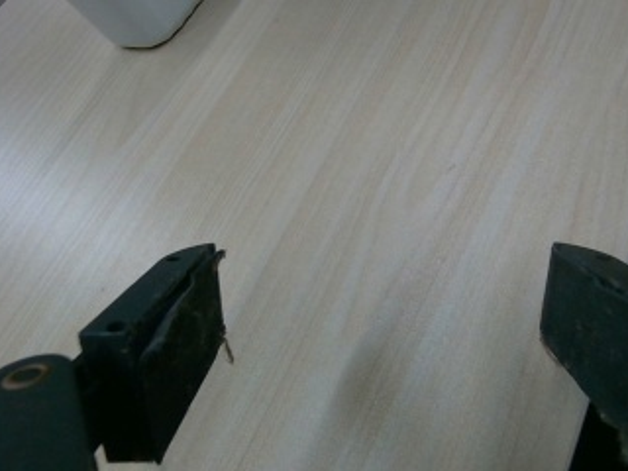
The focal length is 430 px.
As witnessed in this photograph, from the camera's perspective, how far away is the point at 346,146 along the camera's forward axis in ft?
0.575

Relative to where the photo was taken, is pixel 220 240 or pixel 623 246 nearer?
pixel 623 246

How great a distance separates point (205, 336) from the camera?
9.5cm

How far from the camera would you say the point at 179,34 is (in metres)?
0.277

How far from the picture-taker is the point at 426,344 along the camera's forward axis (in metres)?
0.127

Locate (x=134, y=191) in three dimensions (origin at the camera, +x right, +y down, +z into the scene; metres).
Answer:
(-0.090, -0.022, 0.223)

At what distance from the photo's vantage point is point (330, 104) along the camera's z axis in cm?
19.0

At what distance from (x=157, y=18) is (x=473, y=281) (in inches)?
9.75

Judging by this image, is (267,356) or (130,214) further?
(130,214)

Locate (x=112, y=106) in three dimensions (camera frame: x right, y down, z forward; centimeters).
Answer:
(-12.3, -7.9, 27.1)

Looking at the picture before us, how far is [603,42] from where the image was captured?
0.144 meters

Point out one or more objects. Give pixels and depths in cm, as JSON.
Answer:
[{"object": "cup", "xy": [136, 22], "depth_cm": 26.6}]

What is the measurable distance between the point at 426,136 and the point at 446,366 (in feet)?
0.280

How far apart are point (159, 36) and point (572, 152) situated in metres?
0.249

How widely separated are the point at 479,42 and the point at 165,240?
0.159m

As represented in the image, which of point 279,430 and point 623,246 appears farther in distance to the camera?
point 279,430

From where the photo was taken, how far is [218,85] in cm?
23.4

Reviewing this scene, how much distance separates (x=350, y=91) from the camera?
18.8 centimetres
